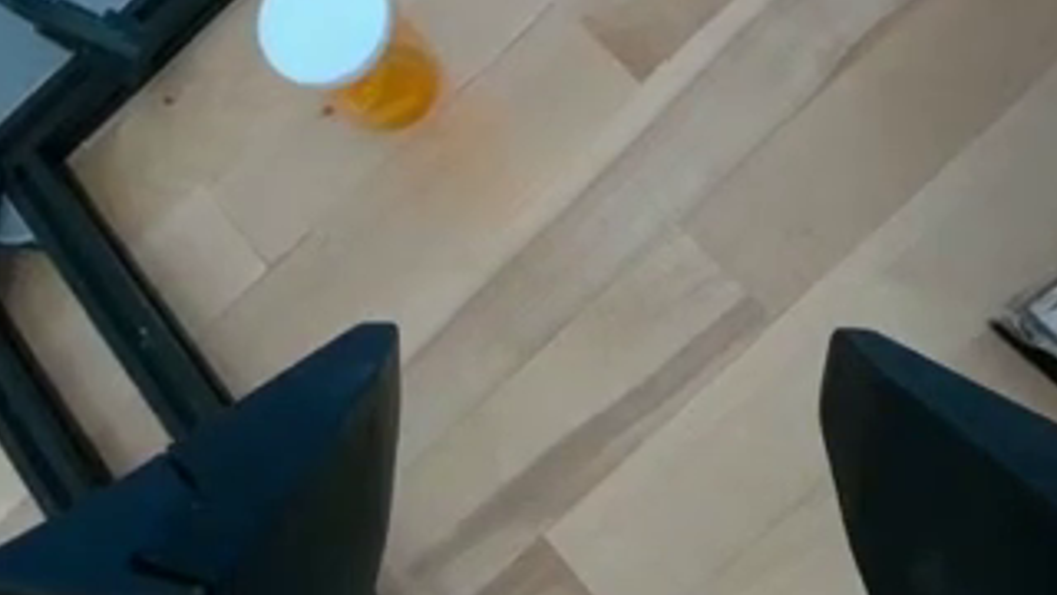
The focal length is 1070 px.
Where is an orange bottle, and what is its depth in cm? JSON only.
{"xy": [345, 44], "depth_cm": 34.4}
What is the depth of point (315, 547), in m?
0.07
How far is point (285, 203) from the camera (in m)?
0.41
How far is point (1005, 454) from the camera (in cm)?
7.5
